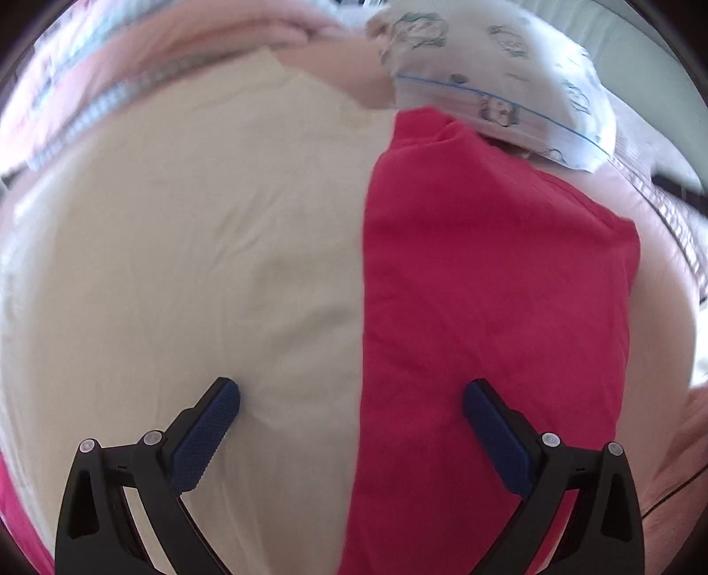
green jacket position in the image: green jacket not visible
range to the surface at (348, 475): 9.3 centimetres
pixel of the red garment: (487, 288)
the surface at (280, 319) observed depth: 11.6 centimetres
